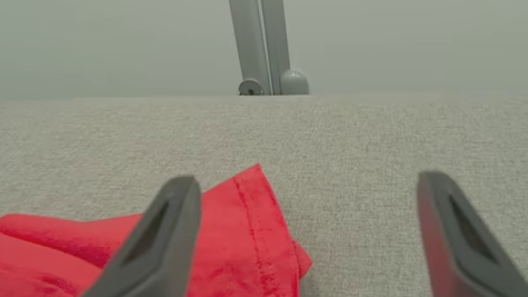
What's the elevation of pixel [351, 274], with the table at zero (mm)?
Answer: It's 0 millimeters up.
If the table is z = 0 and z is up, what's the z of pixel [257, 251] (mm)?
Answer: It's 36 millimeters up.
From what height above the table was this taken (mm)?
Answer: It's 215 millimeters up.
